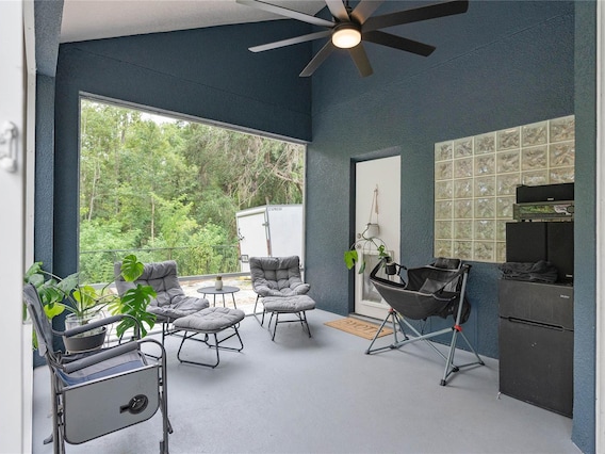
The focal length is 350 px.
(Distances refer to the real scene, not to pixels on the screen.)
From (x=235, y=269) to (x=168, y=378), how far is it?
425 cm

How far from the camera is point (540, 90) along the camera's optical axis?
9.75 feet

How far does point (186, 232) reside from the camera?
334 inches

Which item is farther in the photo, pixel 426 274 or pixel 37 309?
pixel 426 274

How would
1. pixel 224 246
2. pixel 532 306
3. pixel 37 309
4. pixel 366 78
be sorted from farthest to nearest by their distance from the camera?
pixel 224 246 → pixel 366 78 → pixel 532 306 → pixel 37 309

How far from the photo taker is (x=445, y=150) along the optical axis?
367 cm

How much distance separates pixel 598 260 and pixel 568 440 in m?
1.10

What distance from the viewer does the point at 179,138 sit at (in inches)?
342

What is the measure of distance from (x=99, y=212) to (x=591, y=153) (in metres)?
8.39

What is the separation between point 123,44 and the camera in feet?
12.0

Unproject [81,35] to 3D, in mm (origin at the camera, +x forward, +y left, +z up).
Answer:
(3303, 2089, 1808)

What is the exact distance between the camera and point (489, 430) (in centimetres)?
213

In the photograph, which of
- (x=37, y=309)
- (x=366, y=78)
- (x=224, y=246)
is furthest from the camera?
(x=224, y=246)

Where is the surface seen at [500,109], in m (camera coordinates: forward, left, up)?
(3.24, -1.87, 1.11)

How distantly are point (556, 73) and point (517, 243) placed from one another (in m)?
1.52

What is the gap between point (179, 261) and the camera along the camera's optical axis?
6.70 m

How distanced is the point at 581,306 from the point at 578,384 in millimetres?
445

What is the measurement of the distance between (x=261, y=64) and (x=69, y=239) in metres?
3.27

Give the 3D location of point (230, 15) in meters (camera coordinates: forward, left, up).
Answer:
(4.22, 0.87, 2.57)

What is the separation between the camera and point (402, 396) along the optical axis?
8.36 feet

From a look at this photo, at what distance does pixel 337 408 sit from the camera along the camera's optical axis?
2391mm

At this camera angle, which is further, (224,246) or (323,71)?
(224,246)

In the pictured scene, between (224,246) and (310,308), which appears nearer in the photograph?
(310,308)
